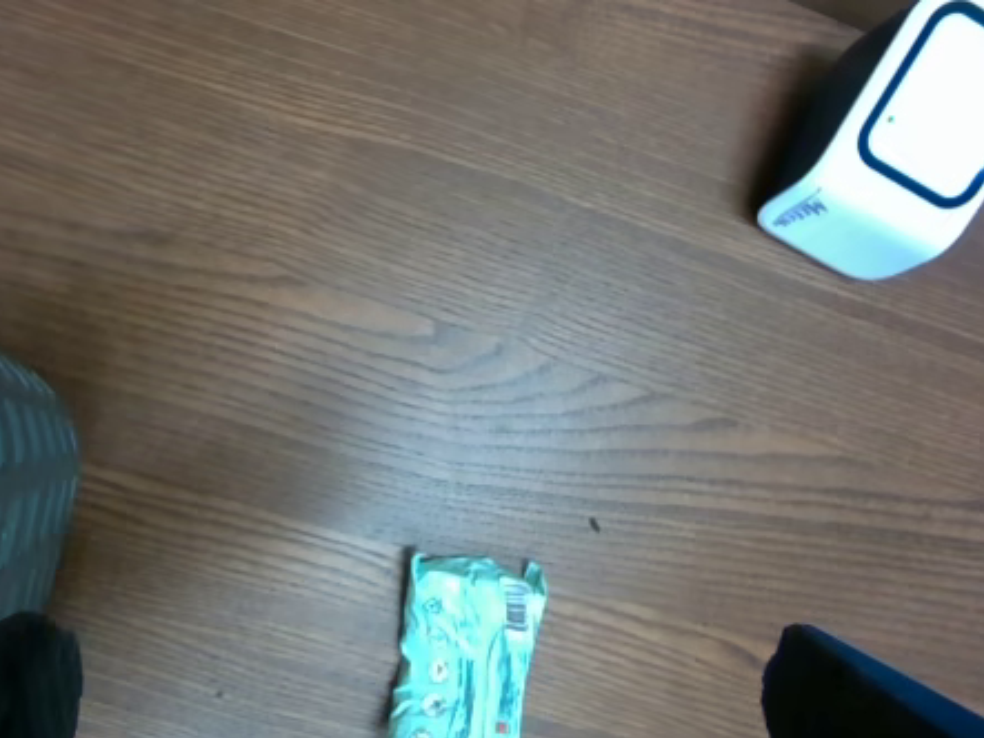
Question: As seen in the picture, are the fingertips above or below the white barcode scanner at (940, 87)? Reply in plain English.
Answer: The fingertips appear below the white barcode scanner at (940, 87) in the picture.

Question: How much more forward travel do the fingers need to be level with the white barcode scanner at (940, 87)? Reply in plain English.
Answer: 12.6 inches from the fingertips.

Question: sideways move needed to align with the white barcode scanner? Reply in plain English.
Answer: It comes to 10.3 inches to the right.

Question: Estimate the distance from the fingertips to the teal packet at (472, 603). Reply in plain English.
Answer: Roughly 11.3 inches.

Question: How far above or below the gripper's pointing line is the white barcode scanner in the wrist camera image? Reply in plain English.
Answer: Just 2.2 inches up.

